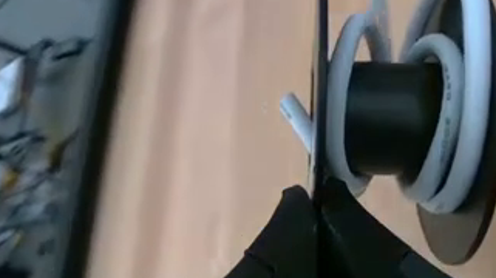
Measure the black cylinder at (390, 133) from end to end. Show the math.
Real span ~ 2.6 cm
Endpoints: (386, 174), (398, 63)
Apparent span = sqrt((398 - 386)**2 + (174 - 63)**2) = 112 px
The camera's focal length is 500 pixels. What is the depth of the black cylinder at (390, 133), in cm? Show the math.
Distance from the camera = focal length * real span / apparent span = 500 * 2.6 / 112 = 11.6 cm
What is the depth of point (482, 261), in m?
0.16
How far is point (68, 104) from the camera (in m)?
2.39
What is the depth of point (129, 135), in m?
0.36
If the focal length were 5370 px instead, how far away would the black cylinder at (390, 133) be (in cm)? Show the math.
Distance from the camera = focal length * real span / apparent span = 5370 * 2.6 / 112 = 124.7 cm
